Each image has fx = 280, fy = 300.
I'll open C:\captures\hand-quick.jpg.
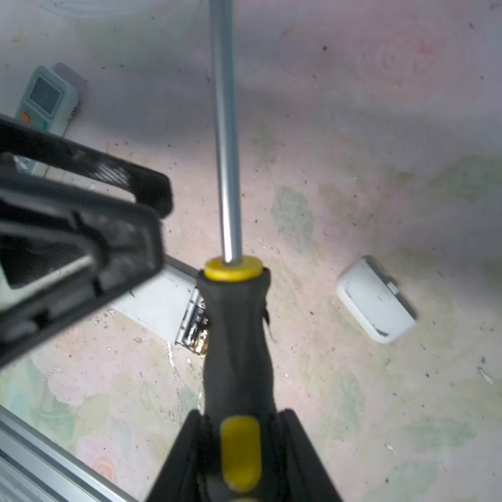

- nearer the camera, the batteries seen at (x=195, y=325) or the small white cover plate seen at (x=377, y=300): small white cover plate
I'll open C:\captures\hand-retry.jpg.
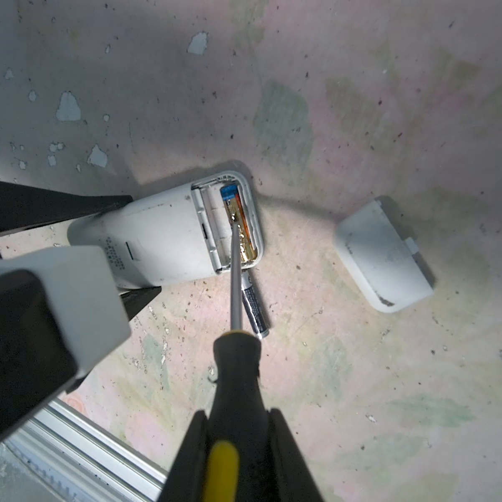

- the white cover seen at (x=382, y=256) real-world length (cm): 5
